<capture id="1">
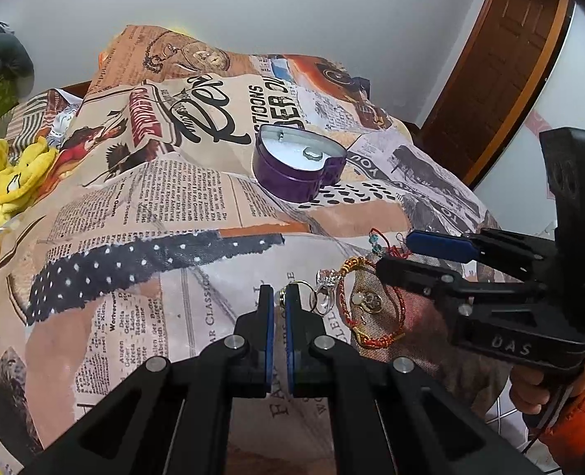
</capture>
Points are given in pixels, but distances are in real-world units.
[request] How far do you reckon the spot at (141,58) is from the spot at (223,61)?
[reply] Close to 20.6cm.
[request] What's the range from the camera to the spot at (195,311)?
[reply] Somewhere near 13.4cm.
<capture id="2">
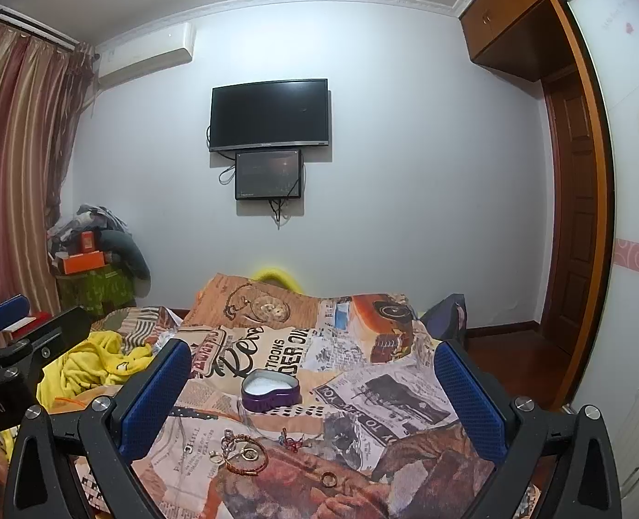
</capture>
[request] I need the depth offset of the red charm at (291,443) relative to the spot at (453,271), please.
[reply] Something like -143.2cm.
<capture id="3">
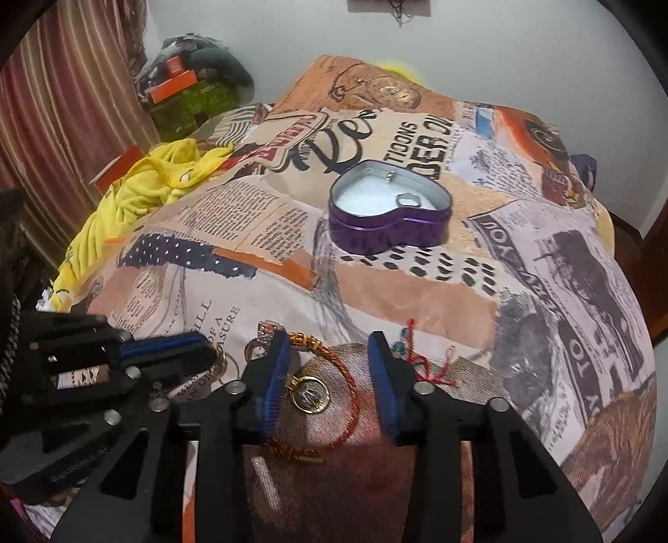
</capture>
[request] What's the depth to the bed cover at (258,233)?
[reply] 17.7cm.
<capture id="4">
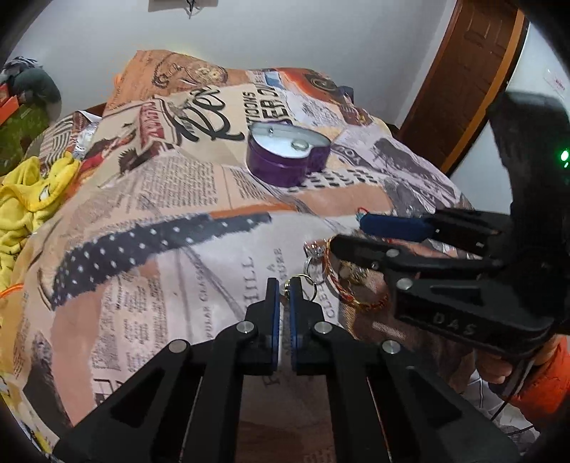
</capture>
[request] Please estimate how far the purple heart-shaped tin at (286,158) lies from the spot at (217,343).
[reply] The distance is about 17.0cm.
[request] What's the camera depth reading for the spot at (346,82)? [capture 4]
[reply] 143.8cm, roughly.
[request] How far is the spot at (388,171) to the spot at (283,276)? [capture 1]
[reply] About 24.5cm.
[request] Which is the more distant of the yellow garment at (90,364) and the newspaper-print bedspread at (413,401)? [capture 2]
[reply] That's the yellow garment.
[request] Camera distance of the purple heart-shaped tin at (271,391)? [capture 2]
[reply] It's about 42.3cm away.
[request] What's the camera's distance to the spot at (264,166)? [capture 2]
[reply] Somewhere near 157.8cm.
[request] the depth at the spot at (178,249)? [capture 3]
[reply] Roughly 17.7cm from the viewpoint.
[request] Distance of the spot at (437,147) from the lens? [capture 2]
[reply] 161.4cm or so.
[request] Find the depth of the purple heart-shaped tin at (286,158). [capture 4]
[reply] Roughly 19.7cm from the viewpoint.
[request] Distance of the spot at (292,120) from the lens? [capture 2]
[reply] Maybe 153.2cm.
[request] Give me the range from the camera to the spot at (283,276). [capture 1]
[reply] Estimated at 15.5cm.
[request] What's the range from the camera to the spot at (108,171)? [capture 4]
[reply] Its depth is about 20.5cm.
